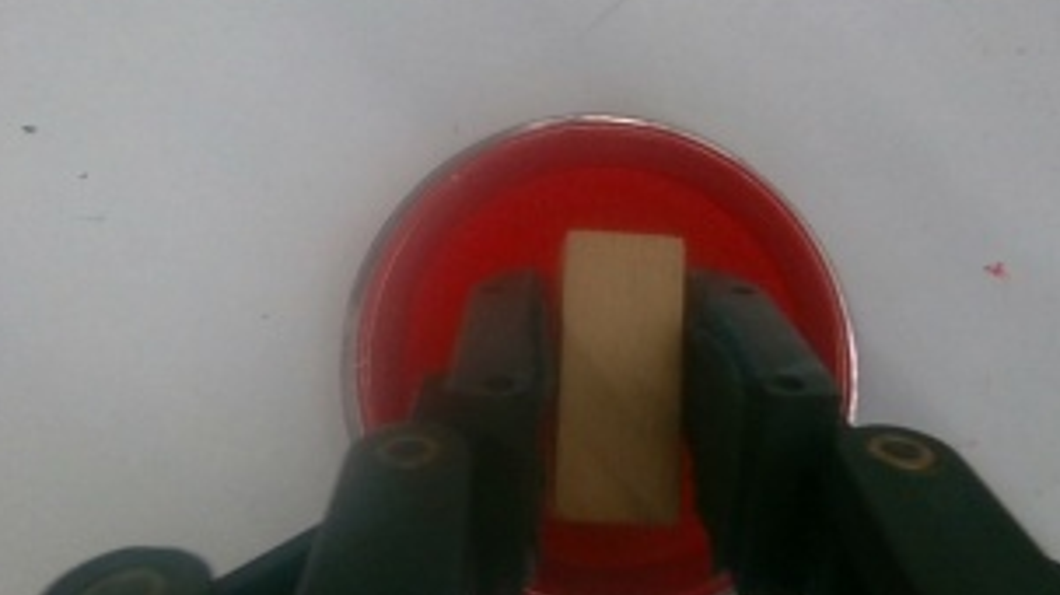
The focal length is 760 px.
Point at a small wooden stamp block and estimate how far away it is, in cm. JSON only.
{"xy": [620, 369], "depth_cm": 9.6}
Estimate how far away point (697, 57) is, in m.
0.140
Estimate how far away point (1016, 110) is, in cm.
14.4
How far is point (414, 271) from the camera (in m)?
0.116
